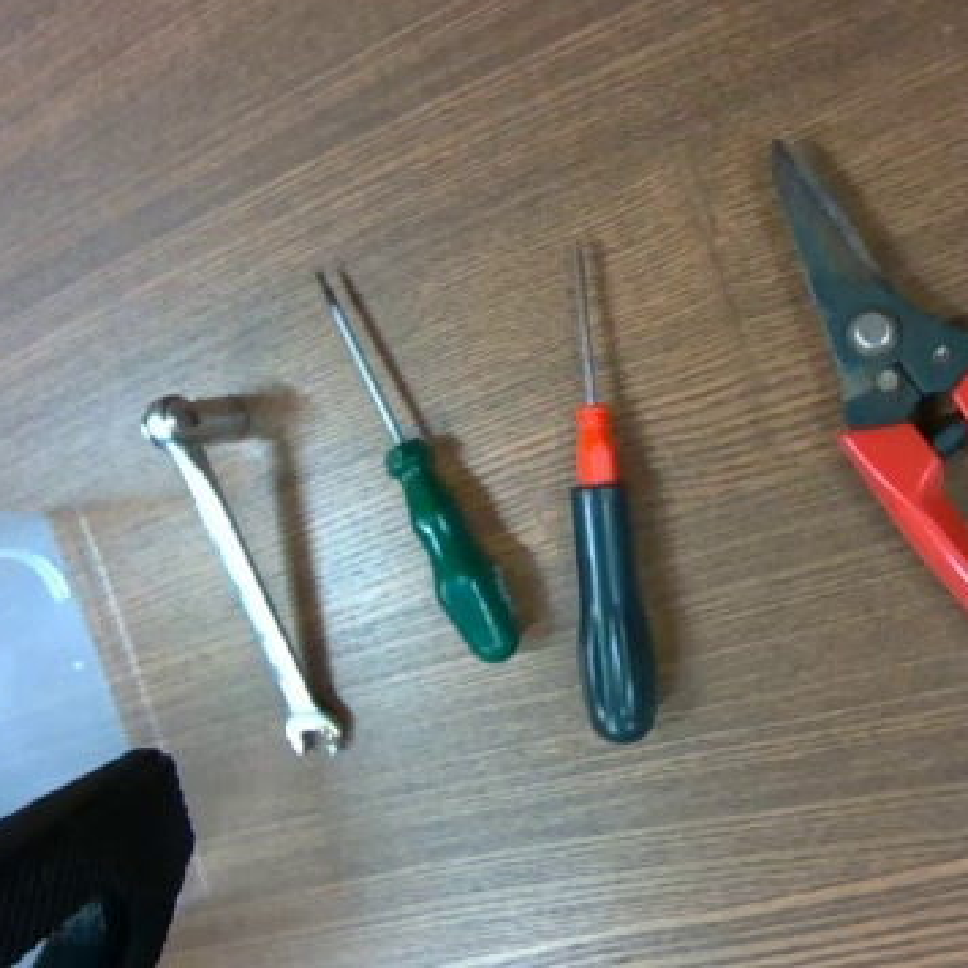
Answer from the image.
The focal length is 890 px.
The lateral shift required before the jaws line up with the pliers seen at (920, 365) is 8.1 centimetres right.
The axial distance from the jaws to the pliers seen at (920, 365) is 15.4 centimetres.
